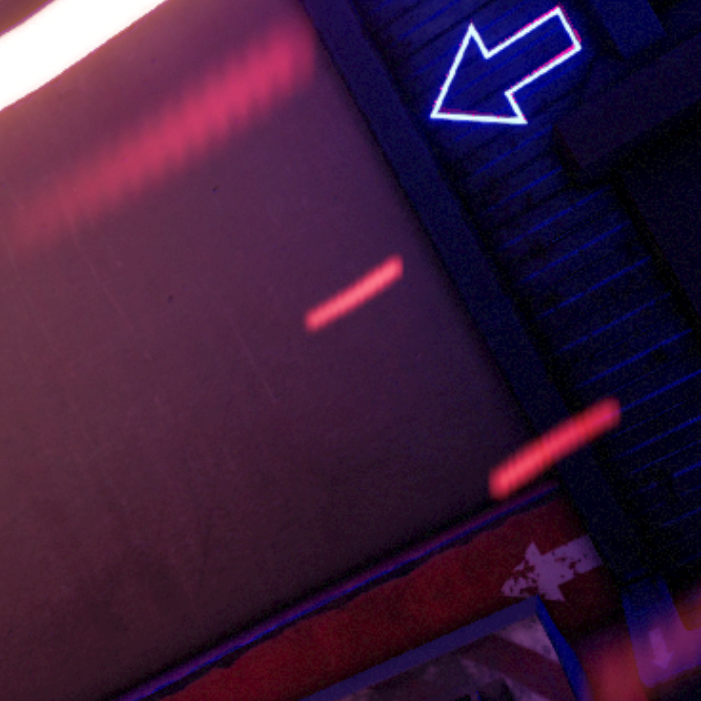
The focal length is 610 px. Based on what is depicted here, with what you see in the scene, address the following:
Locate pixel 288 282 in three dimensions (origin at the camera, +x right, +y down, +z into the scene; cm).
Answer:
(-61, -71, 663)

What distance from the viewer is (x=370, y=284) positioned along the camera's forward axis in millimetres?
6376

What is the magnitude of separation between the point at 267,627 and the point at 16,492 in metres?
3.26

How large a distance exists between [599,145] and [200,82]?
14.4 ft

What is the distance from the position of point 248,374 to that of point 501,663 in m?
3.90

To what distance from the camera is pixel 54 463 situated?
7277mm

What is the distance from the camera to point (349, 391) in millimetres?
6466

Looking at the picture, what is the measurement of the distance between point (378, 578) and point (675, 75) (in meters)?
5.01

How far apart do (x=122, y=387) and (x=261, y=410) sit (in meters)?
1.59

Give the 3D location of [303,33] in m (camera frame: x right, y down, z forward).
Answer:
(-0.44, -3.29, 6.53)

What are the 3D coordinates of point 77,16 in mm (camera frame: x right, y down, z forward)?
(-3034, -3802, 7557)

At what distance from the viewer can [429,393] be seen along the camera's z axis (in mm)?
6215

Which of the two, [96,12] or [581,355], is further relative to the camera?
[96,12]

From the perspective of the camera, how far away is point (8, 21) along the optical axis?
751 centimetres

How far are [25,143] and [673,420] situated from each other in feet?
24.2

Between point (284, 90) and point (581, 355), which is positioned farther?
point (284, 90)

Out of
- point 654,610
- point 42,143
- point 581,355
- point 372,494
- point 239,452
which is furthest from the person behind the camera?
point 42,143

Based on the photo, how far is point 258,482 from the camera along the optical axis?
22.3ft

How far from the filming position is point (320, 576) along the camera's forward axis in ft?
21.7

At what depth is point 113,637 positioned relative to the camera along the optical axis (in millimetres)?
7086

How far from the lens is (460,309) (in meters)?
6.10

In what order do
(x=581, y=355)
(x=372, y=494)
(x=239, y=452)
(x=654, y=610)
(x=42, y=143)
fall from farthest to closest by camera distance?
(x=42, y=143) → (x=239, y=452) → (x=372, y=494) → (x=581, y=355) → (x=654, y=610)

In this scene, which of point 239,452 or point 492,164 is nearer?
point 492,164
